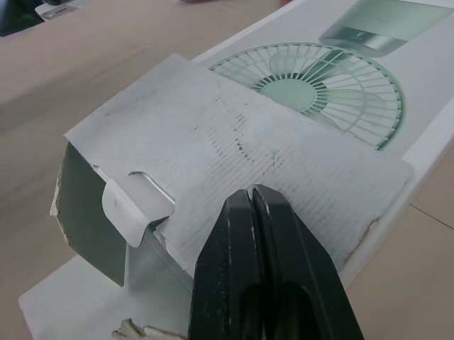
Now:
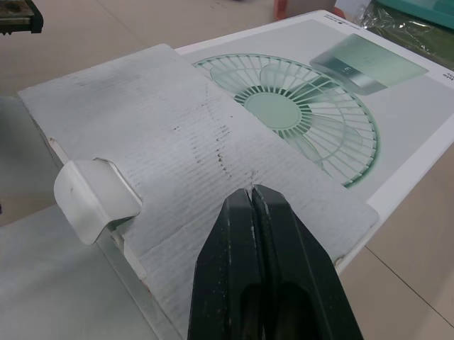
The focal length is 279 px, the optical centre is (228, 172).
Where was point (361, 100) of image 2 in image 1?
[379, 62]
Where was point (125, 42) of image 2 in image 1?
[149, 67]
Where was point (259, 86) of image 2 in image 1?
[271, 76]
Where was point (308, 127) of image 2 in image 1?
[325, 104]
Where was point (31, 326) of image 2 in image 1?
[121, 321]
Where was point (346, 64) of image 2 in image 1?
[358, 30]
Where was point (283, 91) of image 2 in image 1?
[295, 74]
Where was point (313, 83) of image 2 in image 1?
[325, 59]
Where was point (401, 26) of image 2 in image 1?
out of view
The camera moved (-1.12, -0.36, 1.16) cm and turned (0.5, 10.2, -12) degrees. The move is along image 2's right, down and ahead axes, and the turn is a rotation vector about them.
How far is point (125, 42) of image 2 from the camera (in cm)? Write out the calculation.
Same point in image 1: (149, 67)
Lens distortion: small
Without the rotation = (149, 67) rotated by (-0.5, -10.2, 12) degrees = (118, 43)
Disparity in x = 118 - 125 = -7 px, too small to triangulate
Depth ≈ 32.4 cm
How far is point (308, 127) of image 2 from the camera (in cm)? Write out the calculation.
Same point in image 1: (325, 104)
Lens distortion: small
Without the rotation = (325, 104) rotated by (-0.5, -10.2, 12) degrees = (283, 125)
Disparity in x = 283 - 308 = -25 px
Pixels from centre = 283 - 228 = 55 px
Depth = (focal length × move right - pixels from centre × move ahead) / disparity = (279 × (-1.12) - 55 × 1.16) / (-25) = (-312.48 - 63.8) / (-25) = -376.28 / (-25) = 15.1 cm
